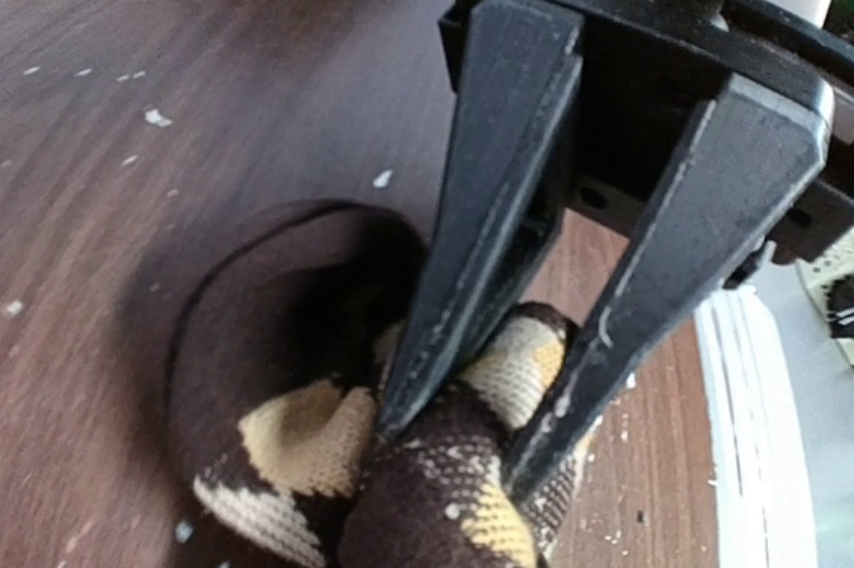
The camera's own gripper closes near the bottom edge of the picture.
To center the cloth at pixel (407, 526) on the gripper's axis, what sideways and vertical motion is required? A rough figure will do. 0.01 m to the left and 0.03 m up
